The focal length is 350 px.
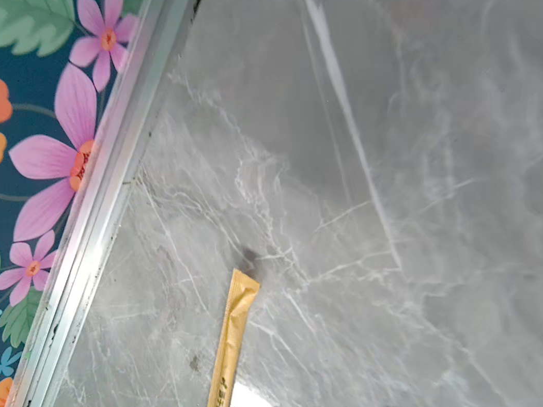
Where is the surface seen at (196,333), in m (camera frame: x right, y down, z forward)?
(-0.044, 0.070, 0.190)

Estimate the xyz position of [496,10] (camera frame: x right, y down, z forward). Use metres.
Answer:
(0.088, -0.072, 0.165)

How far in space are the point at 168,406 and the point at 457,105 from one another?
0.207m

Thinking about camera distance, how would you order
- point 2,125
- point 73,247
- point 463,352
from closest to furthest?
point 463,352 → point 2,125 → point 73,247

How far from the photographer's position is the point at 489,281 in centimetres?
16.2

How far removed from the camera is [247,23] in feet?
0.616

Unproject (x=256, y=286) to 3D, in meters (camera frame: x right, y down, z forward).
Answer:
(-0.009, 0.040, 0.173)

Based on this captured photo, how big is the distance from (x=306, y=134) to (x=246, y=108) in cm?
3.4

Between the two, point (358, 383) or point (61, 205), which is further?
point (61, 205)

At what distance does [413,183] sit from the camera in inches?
6.67

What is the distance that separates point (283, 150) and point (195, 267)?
0.253ft

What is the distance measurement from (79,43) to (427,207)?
22.1 centimetres

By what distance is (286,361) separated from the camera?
179 mm

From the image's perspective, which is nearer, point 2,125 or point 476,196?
point 476,196

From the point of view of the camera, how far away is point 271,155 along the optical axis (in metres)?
0.183

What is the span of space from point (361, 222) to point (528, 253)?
0.063 m

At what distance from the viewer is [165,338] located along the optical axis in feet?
0.637

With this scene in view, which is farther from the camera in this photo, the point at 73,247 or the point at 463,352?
the point at 73,247

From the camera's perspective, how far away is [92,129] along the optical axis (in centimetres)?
25.1

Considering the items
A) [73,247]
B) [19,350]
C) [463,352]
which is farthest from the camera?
[19,350]

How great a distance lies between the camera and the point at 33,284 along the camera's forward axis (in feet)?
0.841

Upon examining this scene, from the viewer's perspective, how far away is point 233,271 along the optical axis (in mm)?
186

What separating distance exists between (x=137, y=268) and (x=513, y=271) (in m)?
0.184
